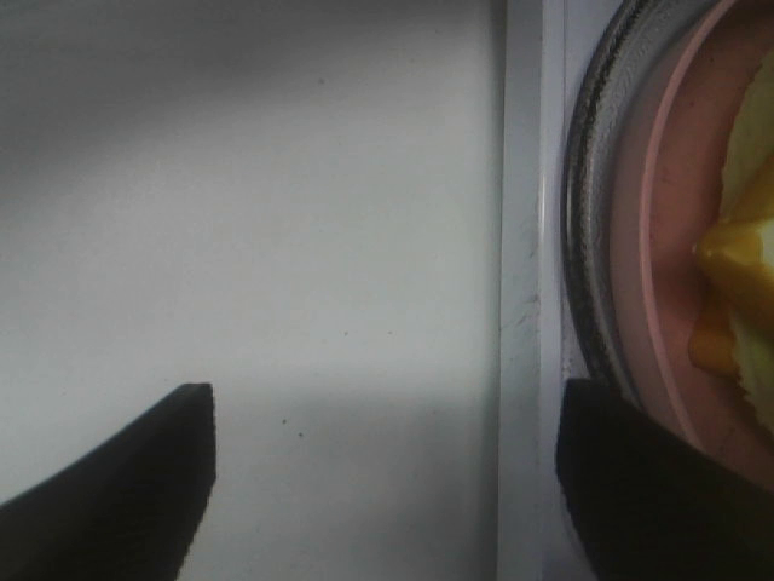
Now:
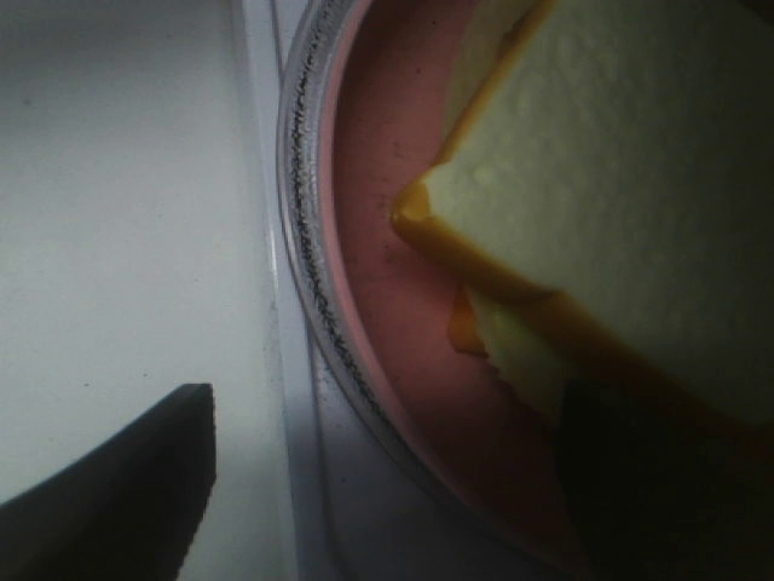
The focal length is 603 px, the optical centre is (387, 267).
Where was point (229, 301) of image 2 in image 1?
[465, 279]
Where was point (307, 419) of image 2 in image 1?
[558, 400]
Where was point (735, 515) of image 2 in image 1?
on the gripper
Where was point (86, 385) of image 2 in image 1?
[350, 333]
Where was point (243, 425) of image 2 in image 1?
[466, 388]
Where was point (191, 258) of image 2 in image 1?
[439, 236]
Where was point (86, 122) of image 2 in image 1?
[369, 104]
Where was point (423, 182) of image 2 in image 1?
[758, 230]
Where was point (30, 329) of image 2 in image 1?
[313, 280]
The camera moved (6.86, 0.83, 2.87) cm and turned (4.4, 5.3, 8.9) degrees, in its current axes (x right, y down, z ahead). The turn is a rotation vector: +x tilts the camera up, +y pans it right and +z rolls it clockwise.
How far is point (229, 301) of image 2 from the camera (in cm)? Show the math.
In image 1: (465, 279)
Lens distortion: small
Without the rotation = (465, 279) rotated by (-4.4, -5.3, -8.9) degrees = (414, 317)
Shift in x = 414 - 229 = 185 px
Pixels from centre = 414 - 387 = 27 px
Depth = (focal length × move right - pixels from centre × move ahead) / shift = (603 × 6.86 - 27 × 2.87) / 185 = (4136.58 - 77.49) / 185 = 4059.09 / 185 = 21.9 cm
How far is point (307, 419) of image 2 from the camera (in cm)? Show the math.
In image 1: (558, 400)
Lens distortion: small
Without the rotation = (558, 400) rotated by (-4.4, -5.3, -8.9) degrees = (524, 422)
Shift in x = 524 - 307 = 217 px
Pixels from centre = 524 - 387 = 137 px
Depth = (focal length × move right - pixels from centre × move ahead) / shift = (603 × 6.86 - 137 × 2.87) / 217 = (4136.58 - 393.19) / 217 = 3743.39 / 217 = 17.3 cm
